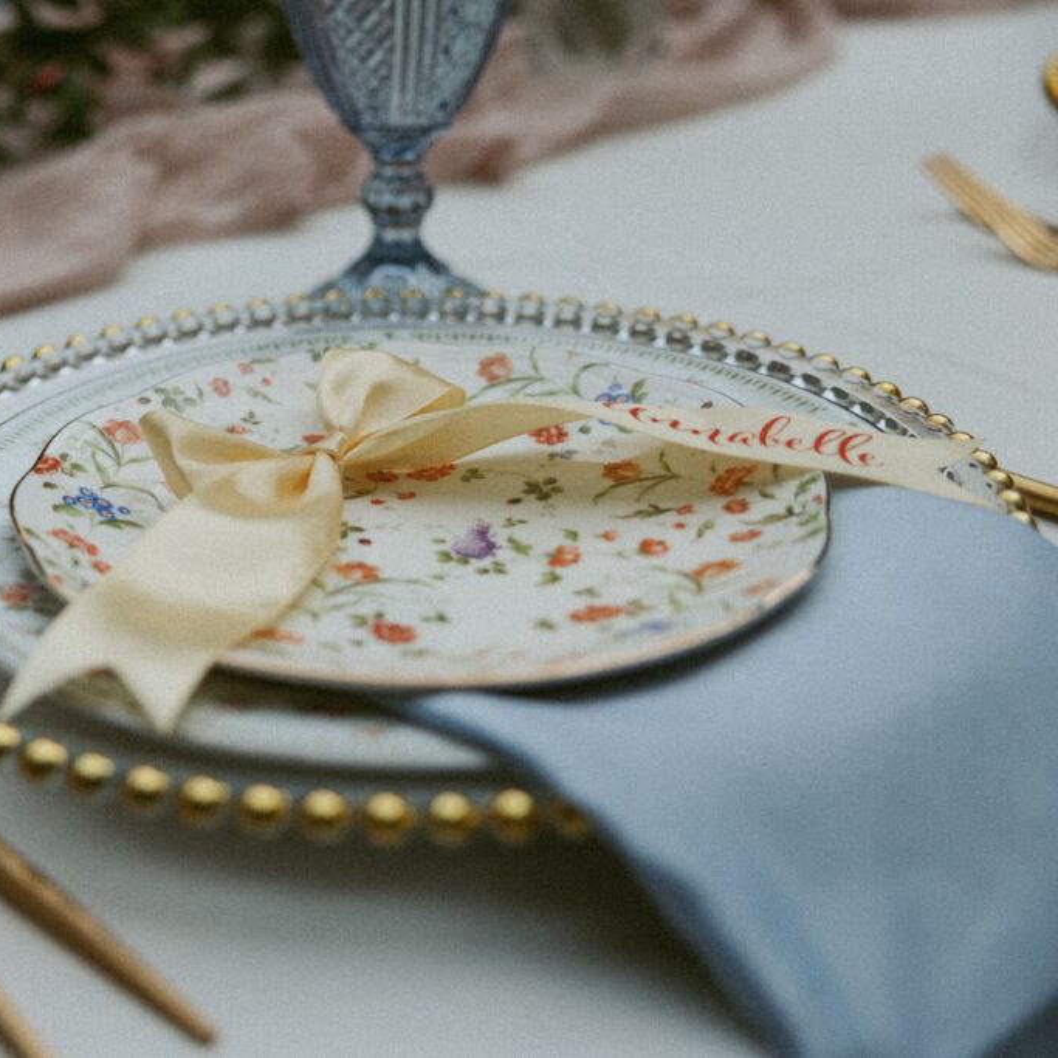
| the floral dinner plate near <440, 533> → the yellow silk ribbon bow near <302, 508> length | 4.5 centimeters |
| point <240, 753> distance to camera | 52.8 centimeters |
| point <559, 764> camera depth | 51.1 centimeters |
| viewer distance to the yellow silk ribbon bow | 61.3 centimeters |
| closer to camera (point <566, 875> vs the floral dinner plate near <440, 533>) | point <566, 875> |
